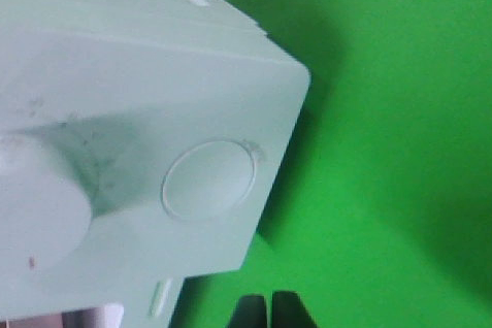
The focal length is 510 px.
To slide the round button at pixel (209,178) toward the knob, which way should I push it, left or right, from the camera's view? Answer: Left
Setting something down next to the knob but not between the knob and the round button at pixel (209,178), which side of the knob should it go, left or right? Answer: Left
